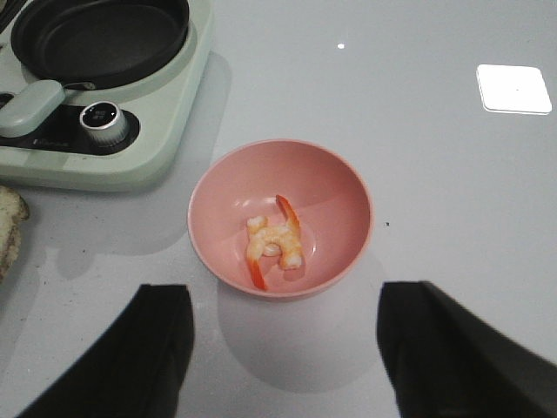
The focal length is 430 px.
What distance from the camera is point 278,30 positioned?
525 millimetres

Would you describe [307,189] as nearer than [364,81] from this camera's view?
Yes

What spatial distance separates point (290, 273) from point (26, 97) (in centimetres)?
24.2

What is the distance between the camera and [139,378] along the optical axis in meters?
0.08

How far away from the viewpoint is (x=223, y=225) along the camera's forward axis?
34.7 centimetres

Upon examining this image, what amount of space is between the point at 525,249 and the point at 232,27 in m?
0.40

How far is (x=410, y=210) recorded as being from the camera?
0.38 m

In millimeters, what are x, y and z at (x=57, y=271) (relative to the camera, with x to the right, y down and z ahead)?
(-179, 59, 353)

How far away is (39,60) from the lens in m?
0.40

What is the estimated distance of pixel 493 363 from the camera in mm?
78

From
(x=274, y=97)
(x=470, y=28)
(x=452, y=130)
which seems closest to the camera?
(x=452, y=130)

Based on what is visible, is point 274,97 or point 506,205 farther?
point 274,97

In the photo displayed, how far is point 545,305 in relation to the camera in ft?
1.09

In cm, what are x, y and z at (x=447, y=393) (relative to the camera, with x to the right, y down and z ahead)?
(3.2, 3.6, 8.0)

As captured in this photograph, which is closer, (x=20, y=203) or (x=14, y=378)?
(x=14, y=378)

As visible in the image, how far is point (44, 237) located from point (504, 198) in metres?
0.40

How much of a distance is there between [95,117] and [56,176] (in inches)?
2.25

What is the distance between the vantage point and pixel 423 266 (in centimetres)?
35.0

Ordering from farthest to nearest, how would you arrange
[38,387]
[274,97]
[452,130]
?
[274,97] → [452,130] → [38,387]

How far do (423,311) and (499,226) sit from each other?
0.31 meters

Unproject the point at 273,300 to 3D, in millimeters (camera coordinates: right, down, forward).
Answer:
(-1, 67, 284)

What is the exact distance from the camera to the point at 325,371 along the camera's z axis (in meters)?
0.31

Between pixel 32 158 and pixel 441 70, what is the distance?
1.370 feet
